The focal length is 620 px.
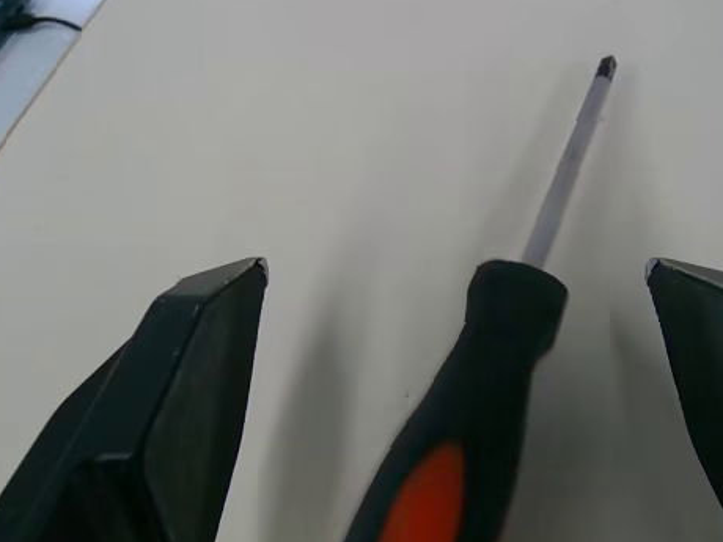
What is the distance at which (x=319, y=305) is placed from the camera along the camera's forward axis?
0.150 metres

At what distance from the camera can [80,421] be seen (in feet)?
0.211

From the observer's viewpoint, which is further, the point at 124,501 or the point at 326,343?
the point at 326,343

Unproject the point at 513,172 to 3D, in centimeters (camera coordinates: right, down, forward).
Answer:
(4.2, -2.7, 16.8)

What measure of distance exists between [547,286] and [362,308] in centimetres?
4.3

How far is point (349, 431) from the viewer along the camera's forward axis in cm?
12.9

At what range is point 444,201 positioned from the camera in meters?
0.165

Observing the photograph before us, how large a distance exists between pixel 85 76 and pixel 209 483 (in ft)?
0.647

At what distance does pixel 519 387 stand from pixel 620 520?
29mm

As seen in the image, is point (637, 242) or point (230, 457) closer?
point (230, 457)

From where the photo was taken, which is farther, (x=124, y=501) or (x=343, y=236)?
(x=343, y=236)

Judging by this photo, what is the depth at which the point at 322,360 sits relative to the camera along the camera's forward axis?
140mm

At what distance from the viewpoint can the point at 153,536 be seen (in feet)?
0.215

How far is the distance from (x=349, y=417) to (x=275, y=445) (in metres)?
0.016

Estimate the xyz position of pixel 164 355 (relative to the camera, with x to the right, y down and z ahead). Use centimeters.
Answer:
(-2.1, 0.9, 6.9)

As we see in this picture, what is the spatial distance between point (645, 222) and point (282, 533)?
0.110 m

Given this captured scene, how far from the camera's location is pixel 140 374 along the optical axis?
0.067 metres

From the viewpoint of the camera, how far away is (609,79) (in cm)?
18.3

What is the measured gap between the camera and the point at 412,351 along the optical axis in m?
0.138

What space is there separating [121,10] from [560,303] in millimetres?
218

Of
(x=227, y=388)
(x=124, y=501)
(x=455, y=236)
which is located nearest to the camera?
(x=124, y=501)

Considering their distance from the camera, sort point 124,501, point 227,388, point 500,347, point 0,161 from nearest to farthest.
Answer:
point 124,501 < point 227,388 < point 500,347 < point 0,161

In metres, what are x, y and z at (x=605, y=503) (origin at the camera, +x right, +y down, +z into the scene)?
(0.043, 0.041, 0.107)
